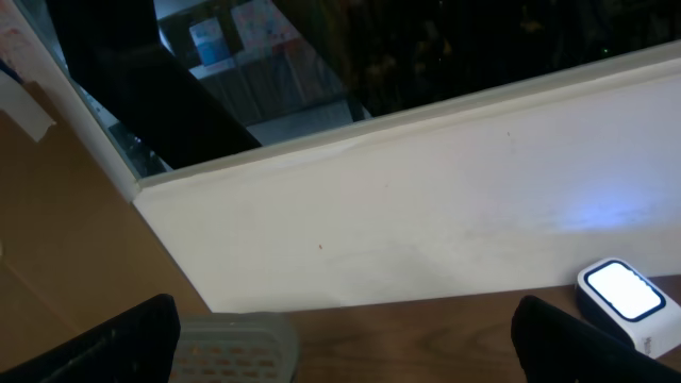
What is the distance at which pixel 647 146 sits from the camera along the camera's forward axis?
48.3 centimetres

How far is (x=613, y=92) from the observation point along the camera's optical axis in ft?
1.501

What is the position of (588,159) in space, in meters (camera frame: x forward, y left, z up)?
(0.503, -0.362, 0.049)

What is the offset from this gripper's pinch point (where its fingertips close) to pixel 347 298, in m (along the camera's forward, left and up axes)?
(0.637, -0.010, -0.191)

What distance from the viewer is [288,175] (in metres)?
0.601

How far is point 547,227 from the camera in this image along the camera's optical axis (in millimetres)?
570

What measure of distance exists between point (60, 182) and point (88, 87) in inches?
7.47

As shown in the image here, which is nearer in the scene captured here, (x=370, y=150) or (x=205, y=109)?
(x=370, y=150)

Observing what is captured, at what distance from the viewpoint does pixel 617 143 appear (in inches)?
19.14

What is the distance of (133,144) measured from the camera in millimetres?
686

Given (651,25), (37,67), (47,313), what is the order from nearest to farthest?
1. (651,25)
2. (47,313)
3. (37,67)

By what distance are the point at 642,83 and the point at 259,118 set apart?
0.568 meters

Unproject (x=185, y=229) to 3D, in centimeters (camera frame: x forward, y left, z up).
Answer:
(70.6, 32.3, -7.6)

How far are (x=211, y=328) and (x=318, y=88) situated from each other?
1.279 feet

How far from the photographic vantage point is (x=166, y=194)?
0.668 metres

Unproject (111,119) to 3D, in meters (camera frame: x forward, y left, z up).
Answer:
(0.657, 0.445, 0.139)

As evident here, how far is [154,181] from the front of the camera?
26.79 inches

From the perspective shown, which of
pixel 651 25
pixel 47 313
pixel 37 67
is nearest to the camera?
pixel 651 25

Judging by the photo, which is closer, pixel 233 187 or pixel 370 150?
pixel 370 150

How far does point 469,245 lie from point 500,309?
0.134m

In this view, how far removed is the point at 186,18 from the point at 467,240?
0.598 m

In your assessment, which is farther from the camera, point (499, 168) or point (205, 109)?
point (205, 109)

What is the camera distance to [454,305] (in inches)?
26.00

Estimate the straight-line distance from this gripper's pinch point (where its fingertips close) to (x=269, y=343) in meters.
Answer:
0.333

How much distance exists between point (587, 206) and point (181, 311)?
802 millimetres

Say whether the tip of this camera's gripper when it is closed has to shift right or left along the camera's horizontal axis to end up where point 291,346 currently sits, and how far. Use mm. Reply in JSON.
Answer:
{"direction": "left", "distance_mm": 53}

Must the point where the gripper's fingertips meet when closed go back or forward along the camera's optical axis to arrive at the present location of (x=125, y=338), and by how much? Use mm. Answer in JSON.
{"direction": "back", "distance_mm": 22}
